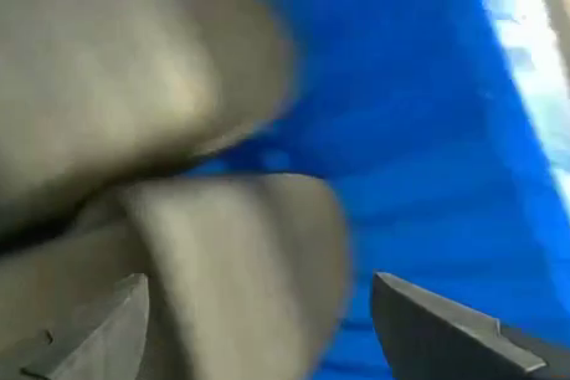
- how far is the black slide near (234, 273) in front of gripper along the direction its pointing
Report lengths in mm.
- 37 mm.
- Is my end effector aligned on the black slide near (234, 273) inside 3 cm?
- Yes.
